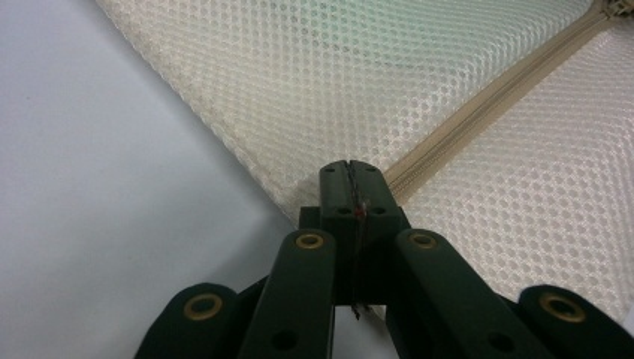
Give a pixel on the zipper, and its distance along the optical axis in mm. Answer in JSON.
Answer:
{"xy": [479, 112], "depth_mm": 127}

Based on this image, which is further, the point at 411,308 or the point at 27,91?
the point at 27,91

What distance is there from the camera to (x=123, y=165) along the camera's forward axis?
0.372 ft

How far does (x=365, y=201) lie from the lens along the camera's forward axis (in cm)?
8.0

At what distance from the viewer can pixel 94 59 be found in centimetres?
13.0

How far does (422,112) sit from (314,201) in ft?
0.173

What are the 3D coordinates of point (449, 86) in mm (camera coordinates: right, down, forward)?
(51, -36, 124)

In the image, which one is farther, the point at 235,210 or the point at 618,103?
the point at 618,103

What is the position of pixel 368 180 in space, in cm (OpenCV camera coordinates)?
(1.5, 0.0, 9.0)

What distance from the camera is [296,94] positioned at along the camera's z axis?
0.119 m

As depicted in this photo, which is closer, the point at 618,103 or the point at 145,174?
the point at 145,174

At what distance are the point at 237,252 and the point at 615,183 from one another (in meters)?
0.140

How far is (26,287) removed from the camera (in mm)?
95

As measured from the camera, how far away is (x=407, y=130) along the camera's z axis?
113 mm

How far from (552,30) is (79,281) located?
22.5 cm

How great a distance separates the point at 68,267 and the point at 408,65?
138 mm

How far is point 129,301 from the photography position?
97mm

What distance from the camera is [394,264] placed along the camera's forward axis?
7.0cm
